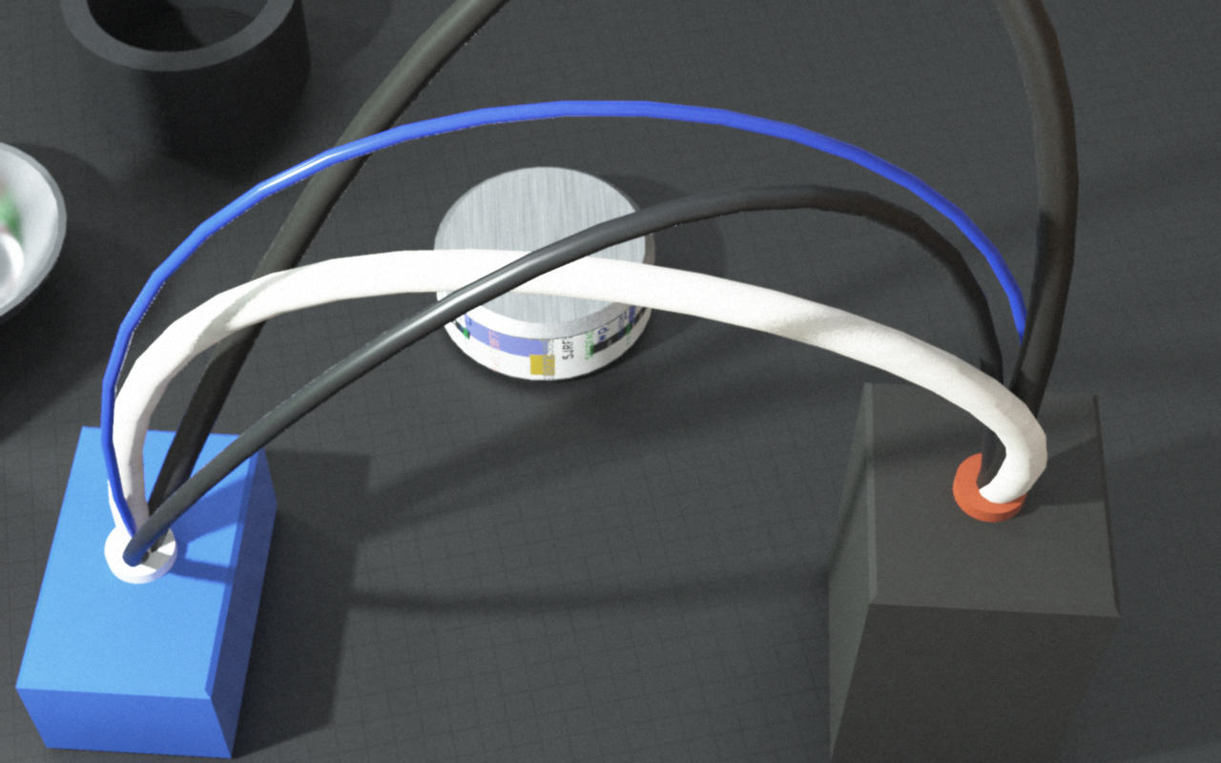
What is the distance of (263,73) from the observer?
0.805m

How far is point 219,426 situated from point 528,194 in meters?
0.148

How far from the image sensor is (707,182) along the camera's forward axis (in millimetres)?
815

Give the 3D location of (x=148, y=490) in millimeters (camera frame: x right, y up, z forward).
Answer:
(-157, -37, 667)

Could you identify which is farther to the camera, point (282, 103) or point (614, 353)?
point (282, 103)

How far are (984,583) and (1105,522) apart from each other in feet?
0.144

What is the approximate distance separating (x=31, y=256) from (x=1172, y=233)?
46.0 centimetres

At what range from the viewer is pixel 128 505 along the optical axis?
62.3 cm

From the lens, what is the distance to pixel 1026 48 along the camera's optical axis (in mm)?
455

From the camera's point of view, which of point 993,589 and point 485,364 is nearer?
point 993,589

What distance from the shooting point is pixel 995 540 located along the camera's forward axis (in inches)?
22.95

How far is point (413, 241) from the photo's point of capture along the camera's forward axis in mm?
794

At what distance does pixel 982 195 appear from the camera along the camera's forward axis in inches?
31.98

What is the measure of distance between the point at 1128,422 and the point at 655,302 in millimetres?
302

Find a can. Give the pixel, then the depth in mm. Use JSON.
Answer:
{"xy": [543, 320], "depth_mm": 728}

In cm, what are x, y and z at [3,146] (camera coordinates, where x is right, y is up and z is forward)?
(-24.2, 9.4, 78.1)

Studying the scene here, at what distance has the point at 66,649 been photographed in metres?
0.632

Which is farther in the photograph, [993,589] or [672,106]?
[993,589]
